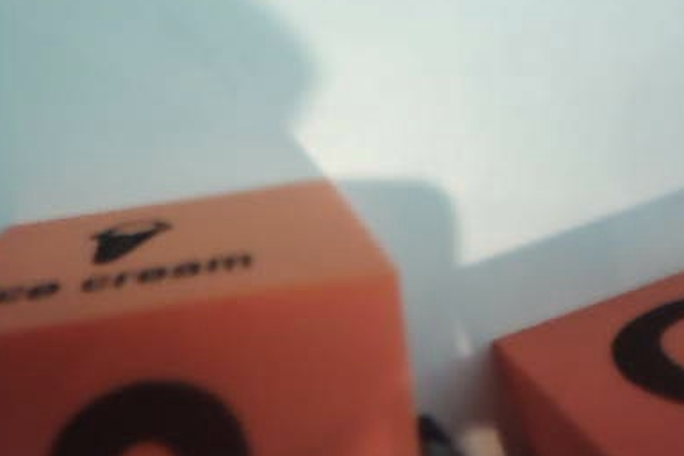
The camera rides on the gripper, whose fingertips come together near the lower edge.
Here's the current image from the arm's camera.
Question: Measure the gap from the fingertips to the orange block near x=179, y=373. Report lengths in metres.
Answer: Approximately 0.022 metres

